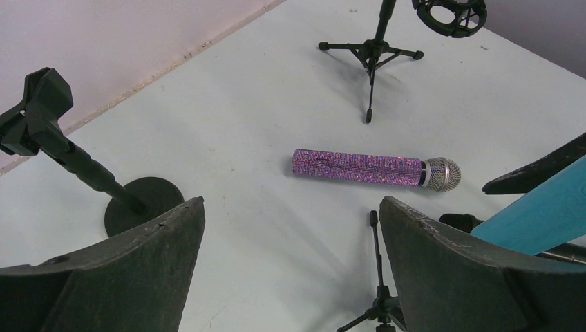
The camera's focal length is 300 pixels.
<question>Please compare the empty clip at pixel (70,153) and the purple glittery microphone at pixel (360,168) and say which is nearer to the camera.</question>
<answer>The empty clip.</answer>
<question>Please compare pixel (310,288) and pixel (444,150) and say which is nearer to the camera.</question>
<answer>Pixel (310,288).</answer>
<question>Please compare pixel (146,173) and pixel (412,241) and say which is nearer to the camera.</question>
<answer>Pixel (412,241).</answer>
